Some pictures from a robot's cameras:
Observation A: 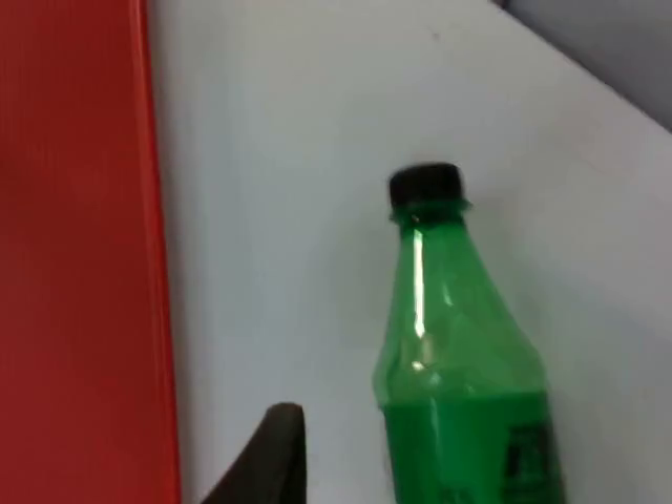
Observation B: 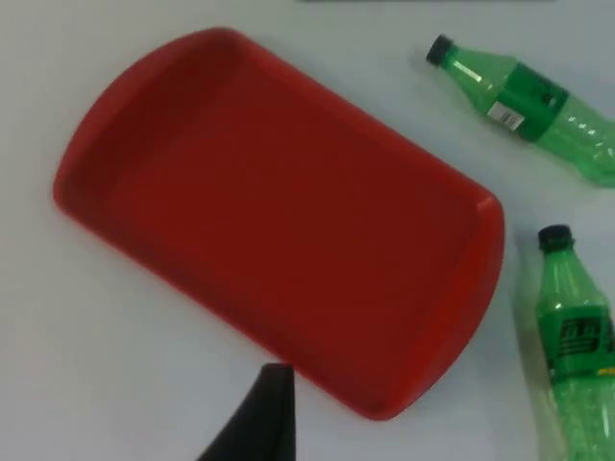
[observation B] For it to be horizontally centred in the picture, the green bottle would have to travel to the left.
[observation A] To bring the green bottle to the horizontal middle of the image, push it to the left.
